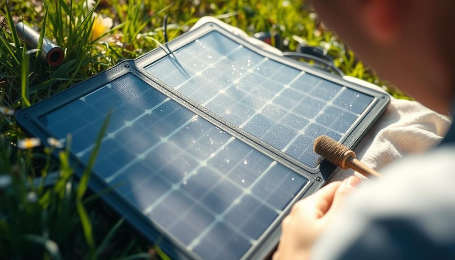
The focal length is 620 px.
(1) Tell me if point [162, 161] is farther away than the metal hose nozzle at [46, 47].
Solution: no
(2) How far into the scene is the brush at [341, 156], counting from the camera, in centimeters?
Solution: 81.0 centimeters
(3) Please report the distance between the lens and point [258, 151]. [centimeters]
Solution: 83.7 centimeters
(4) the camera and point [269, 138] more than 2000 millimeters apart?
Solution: no
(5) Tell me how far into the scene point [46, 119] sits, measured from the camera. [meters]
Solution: 0.815 meters
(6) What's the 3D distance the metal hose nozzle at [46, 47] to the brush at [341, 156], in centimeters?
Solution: 46.6 centimeters
